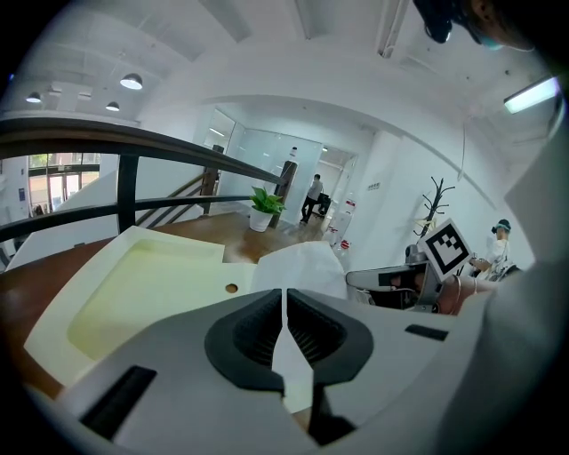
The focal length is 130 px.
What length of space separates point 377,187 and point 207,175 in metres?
2.806

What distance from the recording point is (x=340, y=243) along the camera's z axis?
179.4 centimetres

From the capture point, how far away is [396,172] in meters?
1.279

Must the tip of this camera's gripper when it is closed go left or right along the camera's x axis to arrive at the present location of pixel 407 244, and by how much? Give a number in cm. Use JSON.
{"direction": "right", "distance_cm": 155.5}

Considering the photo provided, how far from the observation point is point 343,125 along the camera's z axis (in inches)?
106.10

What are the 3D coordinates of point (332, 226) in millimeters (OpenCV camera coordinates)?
(1000, -10, 2613)

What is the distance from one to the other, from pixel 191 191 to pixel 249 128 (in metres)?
2.954

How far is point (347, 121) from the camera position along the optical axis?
2.616m

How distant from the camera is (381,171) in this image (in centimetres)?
169.6

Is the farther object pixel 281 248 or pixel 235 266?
pixel 281 248

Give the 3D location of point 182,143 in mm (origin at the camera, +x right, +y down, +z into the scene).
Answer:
(-344, -285, 351)

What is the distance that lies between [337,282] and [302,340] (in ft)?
0.493

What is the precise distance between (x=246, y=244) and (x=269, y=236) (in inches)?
5.55

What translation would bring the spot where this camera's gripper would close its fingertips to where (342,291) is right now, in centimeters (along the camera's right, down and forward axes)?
(9.3, 5.8, 9.4)

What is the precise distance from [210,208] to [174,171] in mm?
1207

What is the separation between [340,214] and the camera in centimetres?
268.3

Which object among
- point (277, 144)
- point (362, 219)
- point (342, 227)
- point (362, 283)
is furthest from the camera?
point (277, 144)

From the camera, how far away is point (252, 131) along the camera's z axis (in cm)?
362.1

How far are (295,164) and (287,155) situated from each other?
7.097ft

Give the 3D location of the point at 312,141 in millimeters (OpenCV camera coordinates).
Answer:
(778, -2279, 3200)

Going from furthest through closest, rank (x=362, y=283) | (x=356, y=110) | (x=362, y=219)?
1. (x=362, y=219)
2. (x=356, y=110)
3. (x=362, y=283)

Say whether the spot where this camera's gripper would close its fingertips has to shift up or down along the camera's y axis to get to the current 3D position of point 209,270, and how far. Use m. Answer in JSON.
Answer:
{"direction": "down", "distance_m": 0.047}

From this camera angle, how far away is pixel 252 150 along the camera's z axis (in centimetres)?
371.4

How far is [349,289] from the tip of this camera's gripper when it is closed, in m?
0.156

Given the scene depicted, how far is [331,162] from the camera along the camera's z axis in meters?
3.573

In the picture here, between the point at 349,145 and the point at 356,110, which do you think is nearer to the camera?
the point at 356,110

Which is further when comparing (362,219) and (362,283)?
(362,219)
